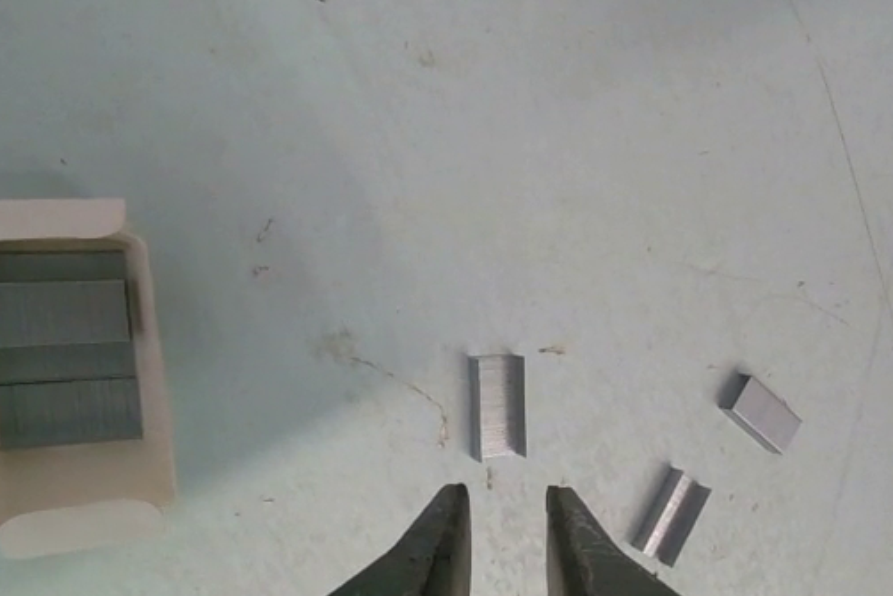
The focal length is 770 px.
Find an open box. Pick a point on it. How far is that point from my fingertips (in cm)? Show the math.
Where the fingertips would meet: pixel (506, 503), depth ≈ 14.9 cm
Open box: pixel (61, 502), depth ≈ 14.2 cm
Ahead = object depth - fingertip depth = 14.2 - 14.9 = -0.7 cm
Right of the fingertips ≈ -8.3 cm
Down from the fingertips ≈ -0.1 cm
Straight-line distance = sqrt(ahead^2 + right^2 + down^2) = sqrt((-0.7)^2 + (-8.3)^2 + (-0.1)^2) = 8.3 cm
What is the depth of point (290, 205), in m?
0.169
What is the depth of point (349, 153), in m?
0.173
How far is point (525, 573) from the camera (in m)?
0.208
